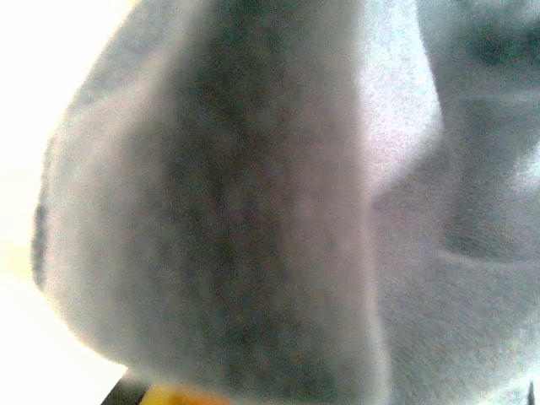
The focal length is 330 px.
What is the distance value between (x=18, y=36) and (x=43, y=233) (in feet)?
0.213

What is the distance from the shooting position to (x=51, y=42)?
0.110 metres

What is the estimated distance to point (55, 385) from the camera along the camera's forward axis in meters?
0.118

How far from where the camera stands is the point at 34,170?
0.365ft

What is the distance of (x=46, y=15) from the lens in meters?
0.109

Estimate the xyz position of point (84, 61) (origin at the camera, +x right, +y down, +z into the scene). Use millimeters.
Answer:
(-62, -50, 113)

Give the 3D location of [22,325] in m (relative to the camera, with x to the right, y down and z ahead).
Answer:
(-0.084, 0.041, 0.113)

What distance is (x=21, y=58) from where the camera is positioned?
4.24 inches

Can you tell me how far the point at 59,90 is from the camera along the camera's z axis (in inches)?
4.40

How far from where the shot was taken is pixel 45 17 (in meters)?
0.109

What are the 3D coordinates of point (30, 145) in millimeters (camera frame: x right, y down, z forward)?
(-79, -20, 110)

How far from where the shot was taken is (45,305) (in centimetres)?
11.5

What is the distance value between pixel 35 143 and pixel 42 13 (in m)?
0.043

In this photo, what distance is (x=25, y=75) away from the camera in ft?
0.356
